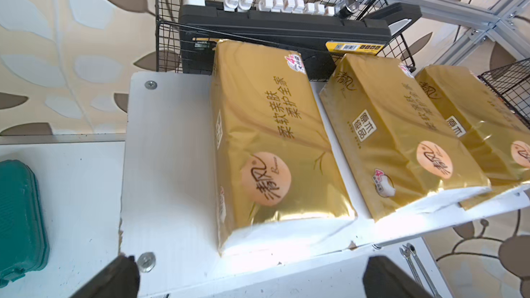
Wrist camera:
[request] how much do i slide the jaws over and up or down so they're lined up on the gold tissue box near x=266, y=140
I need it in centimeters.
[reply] 1.0 to the right, 1.1 up
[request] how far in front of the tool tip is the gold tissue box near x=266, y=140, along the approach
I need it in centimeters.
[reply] 7.9
